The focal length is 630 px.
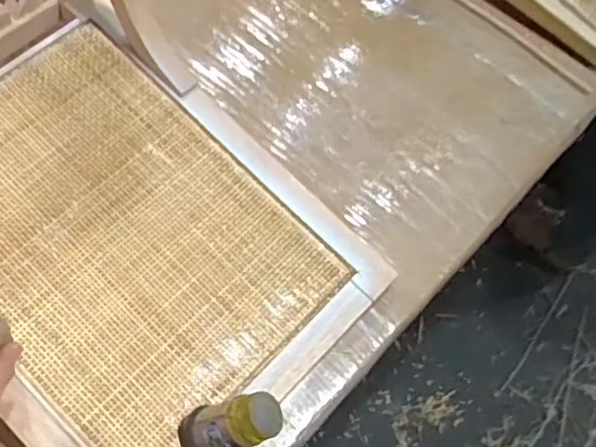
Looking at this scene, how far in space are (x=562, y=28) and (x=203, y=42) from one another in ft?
1.581

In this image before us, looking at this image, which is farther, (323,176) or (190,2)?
(190,2)

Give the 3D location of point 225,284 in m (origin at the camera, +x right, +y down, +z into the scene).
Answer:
(-0.083, 0.068, 0.682)

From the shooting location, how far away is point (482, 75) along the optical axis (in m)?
0.967

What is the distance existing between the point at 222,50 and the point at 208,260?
1.168 ft

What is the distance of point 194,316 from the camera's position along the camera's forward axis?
65.9 cm

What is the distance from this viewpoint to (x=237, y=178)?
2.426ft

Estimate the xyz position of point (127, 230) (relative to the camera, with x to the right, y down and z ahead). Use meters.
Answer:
(-0.191, 0.008, 0.671)

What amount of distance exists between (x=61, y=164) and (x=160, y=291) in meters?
0.183

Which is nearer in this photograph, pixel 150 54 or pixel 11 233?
pixel 11 233

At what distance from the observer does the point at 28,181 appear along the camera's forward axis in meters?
0.655

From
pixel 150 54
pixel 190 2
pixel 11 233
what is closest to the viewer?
pixel 11 233

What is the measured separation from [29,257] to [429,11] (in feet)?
2.212

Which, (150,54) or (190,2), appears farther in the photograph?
(190,2)

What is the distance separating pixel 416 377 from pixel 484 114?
0.752 m

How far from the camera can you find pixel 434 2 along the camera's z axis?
0.979 metres

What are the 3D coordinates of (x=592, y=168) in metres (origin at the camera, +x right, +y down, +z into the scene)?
(0.625, -0.110, 1.526)

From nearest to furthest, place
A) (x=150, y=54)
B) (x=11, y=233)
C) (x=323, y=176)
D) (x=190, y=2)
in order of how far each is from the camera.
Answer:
(x=11, y=233)
(x=150, y=54)
(x=323, y=176)
(x=190, y=2)

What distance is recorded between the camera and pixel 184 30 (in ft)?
2.957

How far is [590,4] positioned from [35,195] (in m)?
0.810

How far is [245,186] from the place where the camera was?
73.9cm

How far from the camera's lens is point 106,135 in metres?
0.707

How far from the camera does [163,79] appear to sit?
752 millimetres
